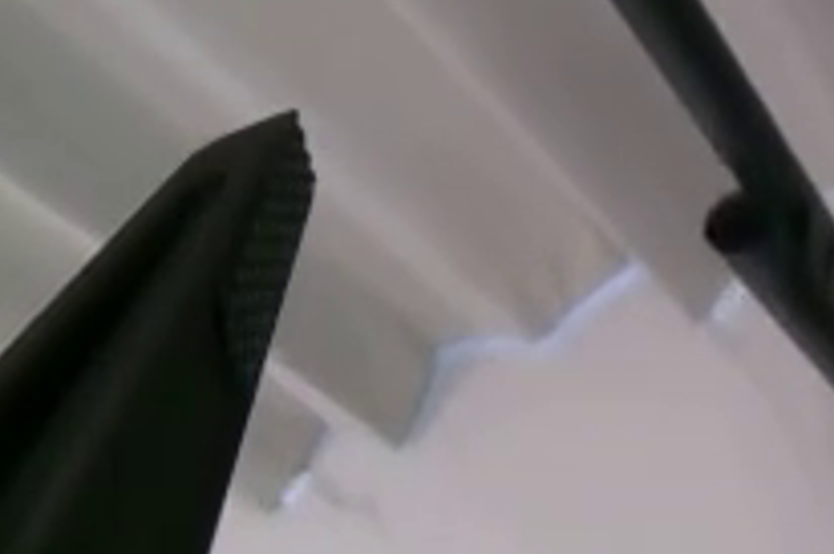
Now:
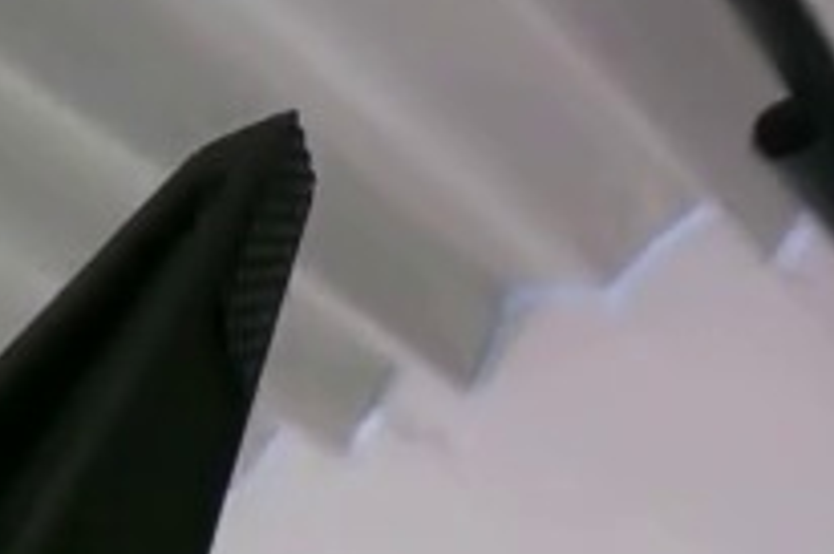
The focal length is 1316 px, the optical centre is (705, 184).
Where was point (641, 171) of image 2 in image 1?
[574, 231]
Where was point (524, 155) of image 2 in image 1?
[464, 214]
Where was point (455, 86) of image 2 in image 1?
[396, 145]
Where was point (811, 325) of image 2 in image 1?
[749, 385]
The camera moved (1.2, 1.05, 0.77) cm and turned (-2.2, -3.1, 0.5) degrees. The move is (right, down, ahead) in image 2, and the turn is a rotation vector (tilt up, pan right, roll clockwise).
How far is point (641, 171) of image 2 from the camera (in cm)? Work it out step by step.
In image 1: (574, 231)
Lens distortion: small
Without the rotation = (574, 231) rotated by (2.2, 3.1, -0.5) degrees = (646, 181)
Disparity in y = 181 − 171 = 10 px
Pixels from centre = 181 − 184 = -3 px
Depth = (focal length × move down − pixels from centre × move ahead) / disparity = (1316 × 1.05 − (-3) × 0.77) / 10 = (1381.8 − (-2.31)) / 10 = 1384.11 / 10 = 138.4 cm
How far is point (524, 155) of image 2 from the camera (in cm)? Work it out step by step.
In image 1: (464, 214)
Lens distortion: small
Without the rotation = (464, 214) rotated by (2.2, 3.1, -0.5) degrees = (537, 165)
Disparity in x = 537 − 524 = 13 px
Pixels from centre = 537 − 705 = -168 px
Depth = (focal length × move right − pixels from centre × move ahead) / disparity = (1316 × 1.2 − (-168) × 0.77) / 13 = (1579.2 − (-129.36)) / 13 = 1708.56 / 13 = 131.4 cm
